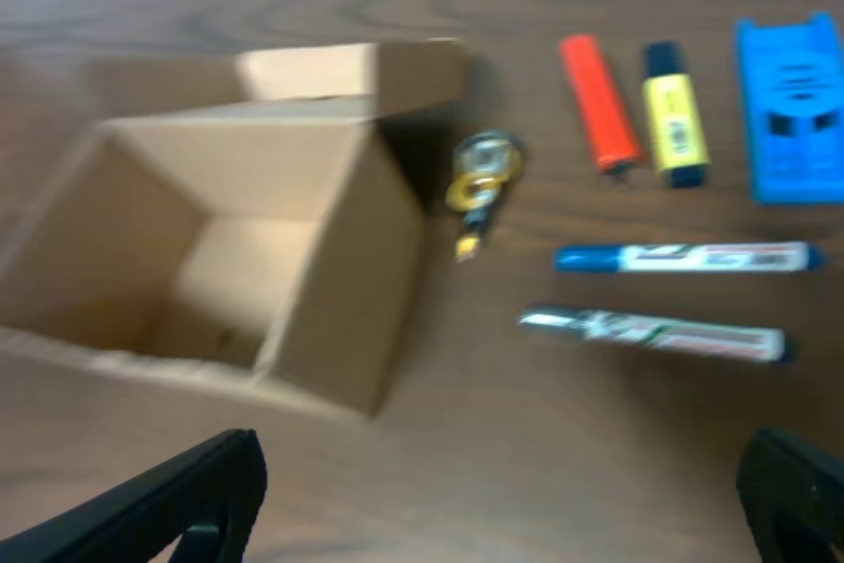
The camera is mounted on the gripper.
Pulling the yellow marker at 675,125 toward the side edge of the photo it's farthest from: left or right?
left
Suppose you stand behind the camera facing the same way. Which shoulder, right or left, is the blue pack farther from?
left
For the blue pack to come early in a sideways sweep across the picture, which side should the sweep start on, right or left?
right
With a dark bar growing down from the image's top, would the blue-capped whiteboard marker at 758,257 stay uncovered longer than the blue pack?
yes
